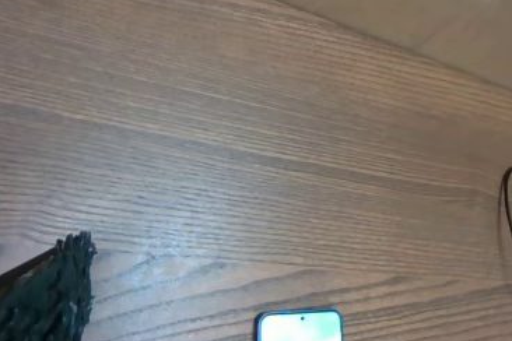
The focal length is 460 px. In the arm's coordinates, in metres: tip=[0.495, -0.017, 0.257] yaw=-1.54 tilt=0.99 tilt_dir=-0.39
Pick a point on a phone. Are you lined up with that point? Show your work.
Phone: at (298, 334)
Spot straight below the gripper: (100, 290)
Error right in the picture ≈ 0.148 m
Error up in the picture ≈ -0.028 m
Picture right, in the arm's axes = (cos(yaw), sin(yaw)) = (cos(-1.54), sin(-1.54)) = (0.031, -1.000)
Picture up, in the arm's axes = (-sin(yaw), cos(yaw)) = (1.000, 0.031)
Move = error right × picture right + error up × picture up = 0.148 × (0.031, -1.000) + (-0.028) × (1.000, 0.031) = (-0.023, -0.149) m
Target = tip + move = (0.495, -0.017) + (-0.023, -0.149) = (0.472, -0.166) m
Length of the move = √((-0.023)² + (-0.149)²) = 0.151 m
Lined up (within 0.02 m)? 0.151 ≥ 0.02, so no
